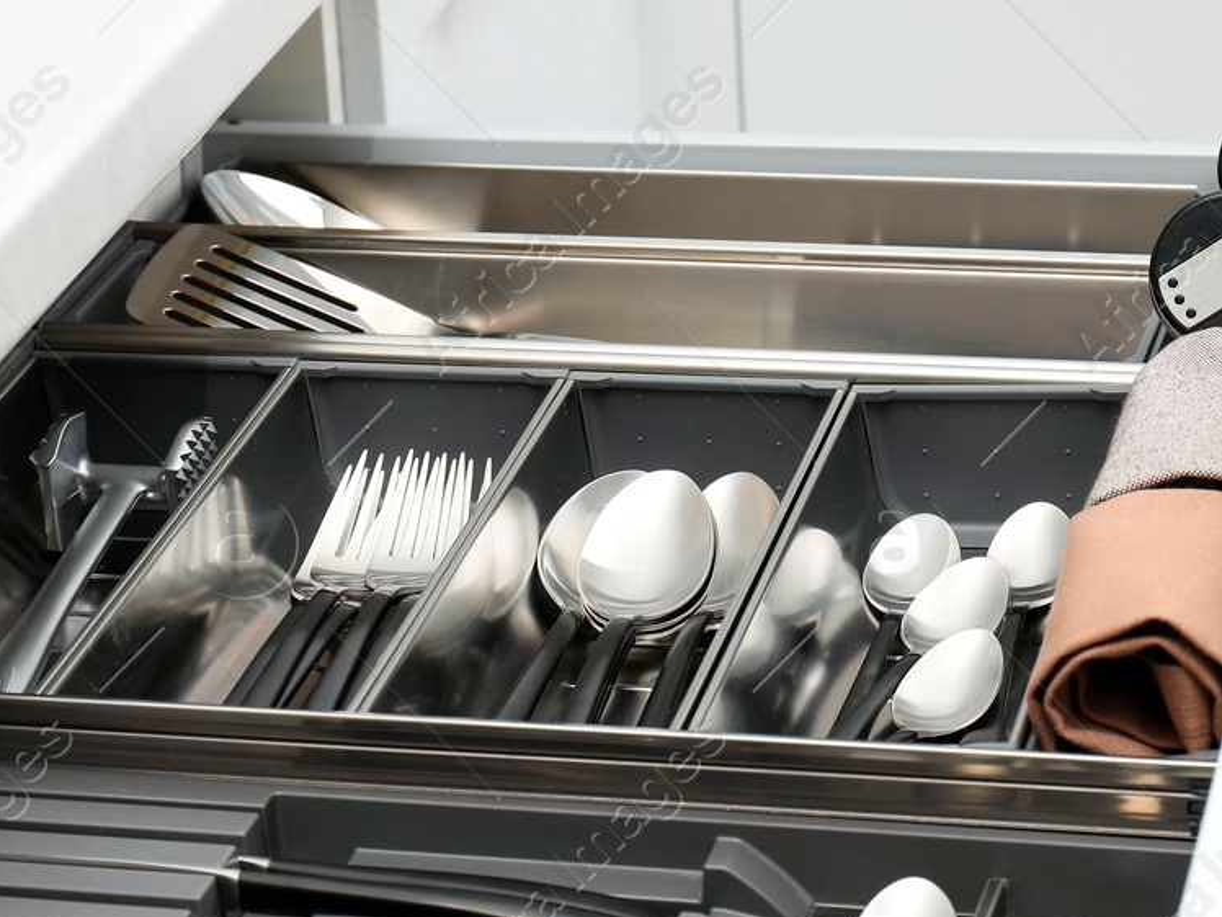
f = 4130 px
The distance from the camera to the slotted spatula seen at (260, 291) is 5.1 ft.
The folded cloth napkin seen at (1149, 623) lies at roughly 4.0 ft from the camera.
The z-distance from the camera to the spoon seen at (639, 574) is 4.5 ft.
